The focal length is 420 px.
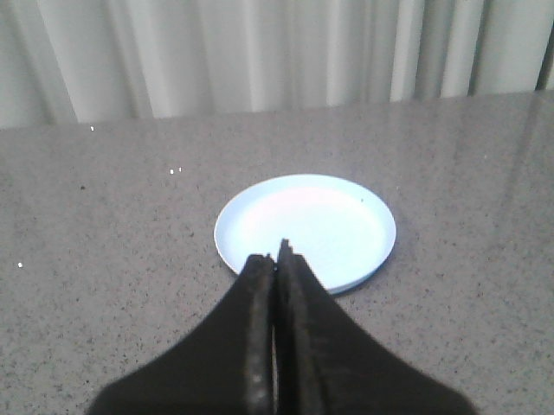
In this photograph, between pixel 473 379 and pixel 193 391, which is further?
pixel 473 379

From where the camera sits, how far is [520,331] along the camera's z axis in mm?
340

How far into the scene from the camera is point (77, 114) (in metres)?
0.72

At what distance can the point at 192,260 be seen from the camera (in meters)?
0.43

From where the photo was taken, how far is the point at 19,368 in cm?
34.5

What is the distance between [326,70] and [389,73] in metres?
0.11

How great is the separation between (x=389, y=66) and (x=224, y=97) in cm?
28.1

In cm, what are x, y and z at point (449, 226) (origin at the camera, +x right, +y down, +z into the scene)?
(18.0, 4.1, 44.7)

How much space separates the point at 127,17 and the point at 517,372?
66.0 cm

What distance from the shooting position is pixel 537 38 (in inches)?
26.73

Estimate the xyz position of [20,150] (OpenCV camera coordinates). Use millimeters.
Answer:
(-402, -60, 669)

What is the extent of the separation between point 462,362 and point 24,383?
338 mm

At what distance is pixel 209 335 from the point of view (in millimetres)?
76

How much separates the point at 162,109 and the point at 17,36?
0.803ft

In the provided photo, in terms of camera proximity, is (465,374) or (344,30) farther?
(344,30)

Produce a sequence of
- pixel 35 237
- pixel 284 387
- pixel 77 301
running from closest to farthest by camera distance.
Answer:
pixel 284 387, pixel 77 301, pixel 35 237

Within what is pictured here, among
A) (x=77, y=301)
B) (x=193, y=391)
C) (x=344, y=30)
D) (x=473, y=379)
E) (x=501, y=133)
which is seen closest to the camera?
(x=193, y=391)

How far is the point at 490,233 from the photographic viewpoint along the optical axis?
0.43m

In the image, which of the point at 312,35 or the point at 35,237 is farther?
the point at 312,35

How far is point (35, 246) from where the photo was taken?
0.47 meters

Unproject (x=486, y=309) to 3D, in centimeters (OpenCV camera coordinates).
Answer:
(17.5, 10.1, 35.9)

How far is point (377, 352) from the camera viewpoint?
72 millimetres

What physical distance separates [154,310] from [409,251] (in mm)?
250
